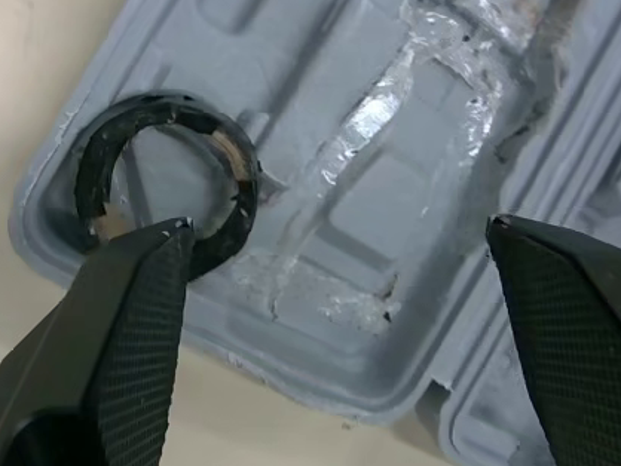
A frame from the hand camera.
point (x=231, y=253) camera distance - 15.1 cm
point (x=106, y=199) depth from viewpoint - 14.0 cm
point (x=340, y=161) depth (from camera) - 16.9 cm
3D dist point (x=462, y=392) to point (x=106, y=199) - 12.0 cm
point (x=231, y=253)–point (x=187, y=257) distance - 4.2 cm
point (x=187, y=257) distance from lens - 10.9 cm
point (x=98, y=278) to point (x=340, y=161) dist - 10.3 cm
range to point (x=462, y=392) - 18.4 cm
